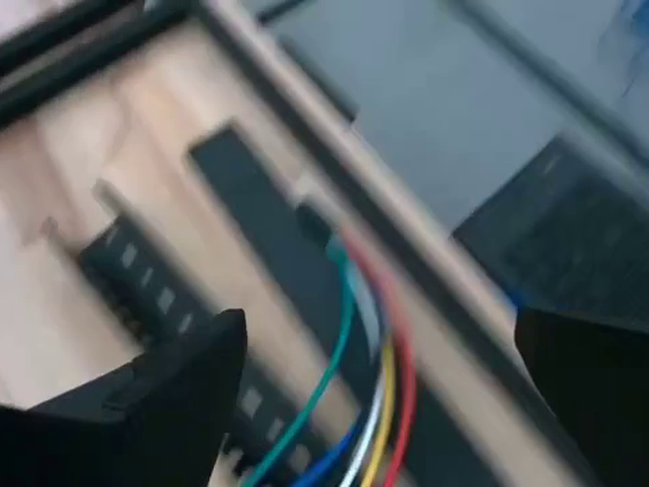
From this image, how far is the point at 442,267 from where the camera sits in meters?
0.30

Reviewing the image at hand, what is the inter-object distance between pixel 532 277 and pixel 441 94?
3.051 feet

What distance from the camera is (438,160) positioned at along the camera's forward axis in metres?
1.26

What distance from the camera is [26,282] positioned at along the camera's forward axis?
13.68 inches

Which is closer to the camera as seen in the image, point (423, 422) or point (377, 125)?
point (423, 422)

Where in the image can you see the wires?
(388, 384)

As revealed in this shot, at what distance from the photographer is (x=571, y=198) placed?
0.60m

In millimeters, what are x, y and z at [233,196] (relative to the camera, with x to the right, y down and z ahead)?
(-72, -37, 351)

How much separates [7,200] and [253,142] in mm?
213

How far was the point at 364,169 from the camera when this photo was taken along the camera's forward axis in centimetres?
33.6

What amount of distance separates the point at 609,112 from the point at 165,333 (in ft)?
4.67

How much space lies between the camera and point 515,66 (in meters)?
1.35

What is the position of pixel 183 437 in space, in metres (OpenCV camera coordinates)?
(-0.025, 0.034, 0.077)

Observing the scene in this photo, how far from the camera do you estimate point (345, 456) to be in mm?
251

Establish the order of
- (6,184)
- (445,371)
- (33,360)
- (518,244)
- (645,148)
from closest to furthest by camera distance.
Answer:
1. (445,371)
2. (33,360)
3. (6,184)
4. (518,244)
5. (645,148)

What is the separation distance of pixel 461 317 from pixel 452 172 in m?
1.02

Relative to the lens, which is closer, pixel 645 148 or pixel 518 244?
pixel 518 244

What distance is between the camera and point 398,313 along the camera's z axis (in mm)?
309
